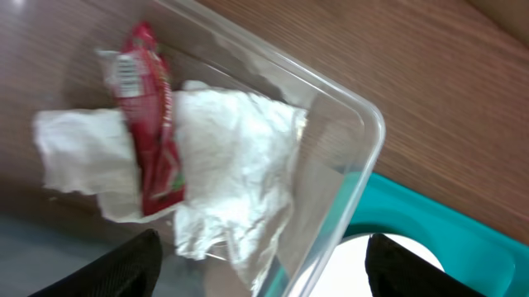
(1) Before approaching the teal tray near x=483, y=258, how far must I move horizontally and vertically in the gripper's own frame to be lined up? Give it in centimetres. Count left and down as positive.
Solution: (-25.9, 18.3)
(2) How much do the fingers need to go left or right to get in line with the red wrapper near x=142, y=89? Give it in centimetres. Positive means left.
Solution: 9.0
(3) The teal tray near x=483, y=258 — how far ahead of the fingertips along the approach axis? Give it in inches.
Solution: 6.1
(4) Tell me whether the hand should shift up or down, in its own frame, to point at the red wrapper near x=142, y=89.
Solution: up
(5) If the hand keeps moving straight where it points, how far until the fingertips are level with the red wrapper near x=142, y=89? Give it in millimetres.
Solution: 126
